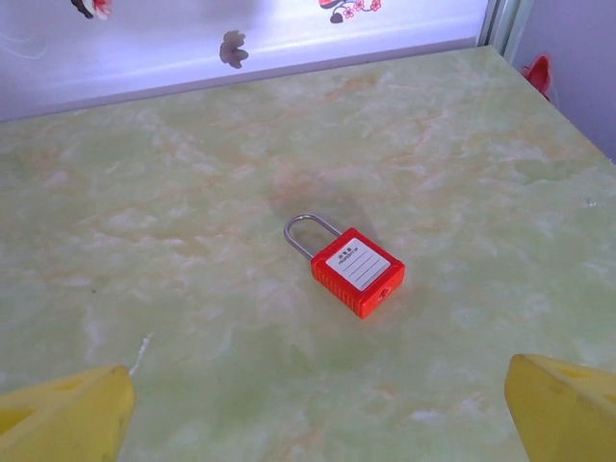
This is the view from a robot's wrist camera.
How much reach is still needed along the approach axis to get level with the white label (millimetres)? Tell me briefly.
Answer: The white label: 132 millimeters.
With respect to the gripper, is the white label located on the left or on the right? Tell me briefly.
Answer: The answer is right.
